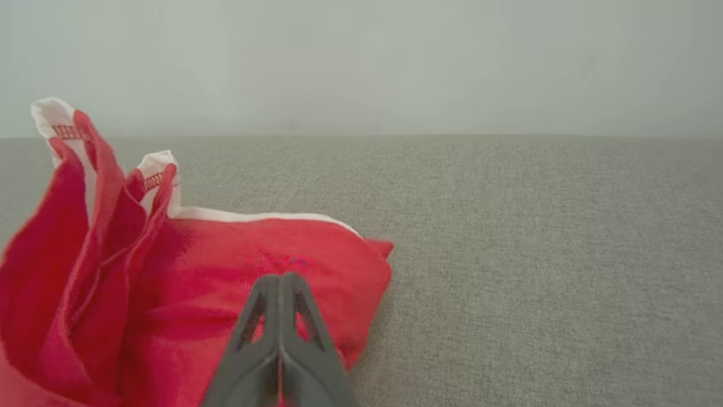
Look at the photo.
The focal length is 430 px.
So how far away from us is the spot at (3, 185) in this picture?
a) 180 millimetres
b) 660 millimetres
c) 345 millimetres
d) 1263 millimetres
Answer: c
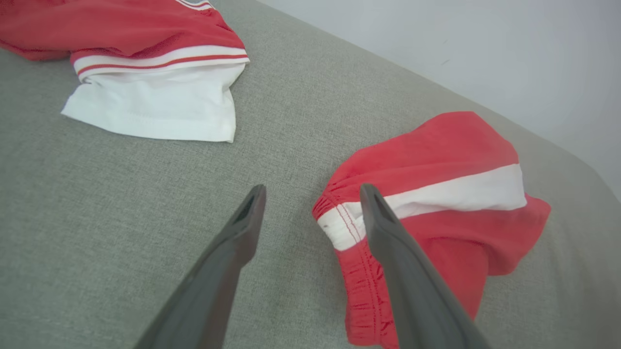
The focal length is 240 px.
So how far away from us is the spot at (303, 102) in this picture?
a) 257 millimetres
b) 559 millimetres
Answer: a
